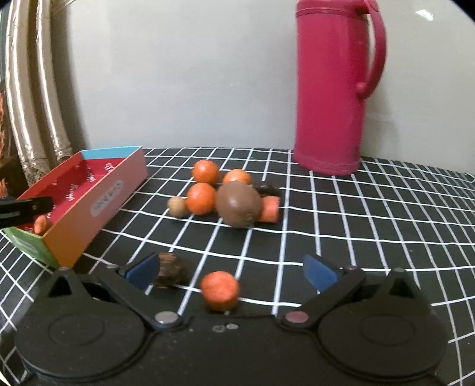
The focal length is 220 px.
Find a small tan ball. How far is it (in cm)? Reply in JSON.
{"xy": [177, 206], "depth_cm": 26.9}
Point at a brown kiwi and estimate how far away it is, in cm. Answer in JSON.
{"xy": [239, 203], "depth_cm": 23.7}
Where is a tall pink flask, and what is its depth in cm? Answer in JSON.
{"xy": [329, 89], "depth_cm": 28.2}
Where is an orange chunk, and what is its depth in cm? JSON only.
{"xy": [270, 209], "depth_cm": 24.7}
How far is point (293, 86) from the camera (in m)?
0.402
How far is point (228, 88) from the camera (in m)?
0.437
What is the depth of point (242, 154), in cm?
43.6
